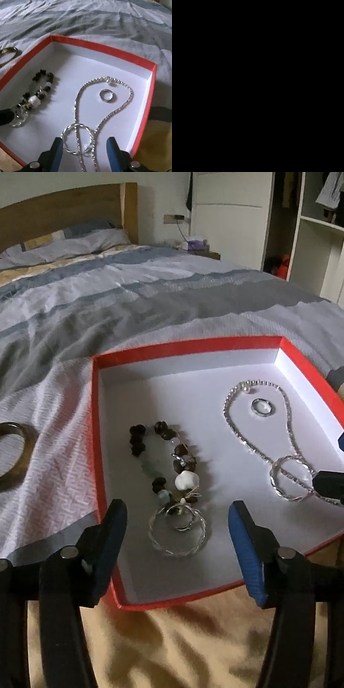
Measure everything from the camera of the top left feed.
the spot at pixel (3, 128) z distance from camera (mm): 156
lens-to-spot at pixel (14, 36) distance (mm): 326
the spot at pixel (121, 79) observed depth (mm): 209
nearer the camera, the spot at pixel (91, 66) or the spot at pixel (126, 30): spot at pixel (91, 66)
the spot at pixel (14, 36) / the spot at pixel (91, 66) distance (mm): 268
